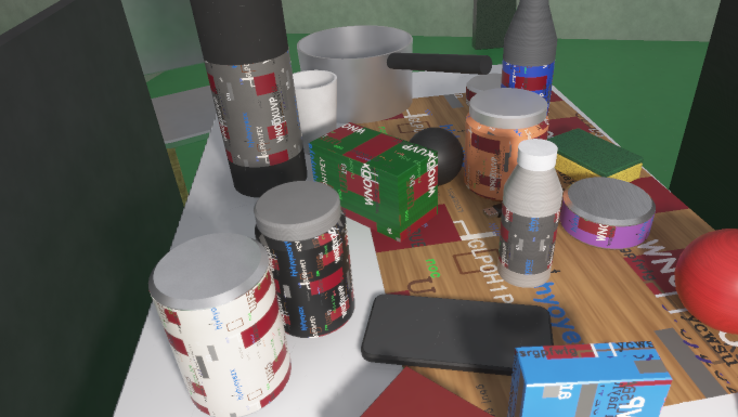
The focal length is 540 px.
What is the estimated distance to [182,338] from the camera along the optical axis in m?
0.33

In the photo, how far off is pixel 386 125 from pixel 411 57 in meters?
0.11

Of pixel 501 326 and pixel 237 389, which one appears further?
pixel 501 326

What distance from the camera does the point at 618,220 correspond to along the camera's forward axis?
478 mm

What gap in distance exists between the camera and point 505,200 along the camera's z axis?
43.6 cm

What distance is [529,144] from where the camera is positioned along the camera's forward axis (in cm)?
41.8

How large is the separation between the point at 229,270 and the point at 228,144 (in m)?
0.29

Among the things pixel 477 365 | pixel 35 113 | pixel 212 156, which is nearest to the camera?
pixel 477 365

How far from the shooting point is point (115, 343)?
696mm

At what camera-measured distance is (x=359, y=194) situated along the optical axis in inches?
21.23

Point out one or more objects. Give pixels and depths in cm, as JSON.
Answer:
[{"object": "phone", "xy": [452, 333], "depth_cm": 41.6}, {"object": "sponge", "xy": [594, 157], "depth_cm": 59.0}, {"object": "bottle", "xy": [530, 216], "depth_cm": 42.2}]

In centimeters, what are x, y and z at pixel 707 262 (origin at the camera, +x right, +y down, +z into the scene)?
(24.7, 4.0, 38.1)

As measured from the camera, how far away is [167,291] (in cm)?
32.6

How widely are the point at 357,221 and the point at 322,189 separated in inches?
6.26

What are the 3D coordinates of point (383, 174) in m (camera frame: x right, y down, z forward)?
(0.013, -0.032, 0.500)

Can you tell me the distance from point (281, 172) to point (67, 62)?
0.963ft

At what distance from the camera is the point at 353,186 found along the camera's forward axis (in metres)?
0.54

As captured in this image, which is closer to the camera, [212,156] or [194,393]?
[194,393]
